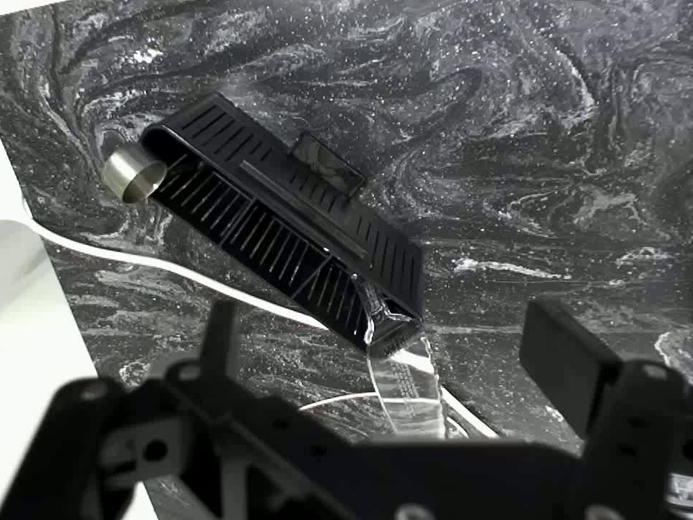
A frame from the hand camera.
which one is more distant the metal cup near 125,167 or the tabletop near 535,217 tabletop
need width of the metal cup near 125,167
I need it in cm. 4.0
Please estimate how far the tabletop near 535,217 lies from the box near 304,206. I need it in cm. 21.3
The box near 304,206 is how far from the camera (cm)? 42.2
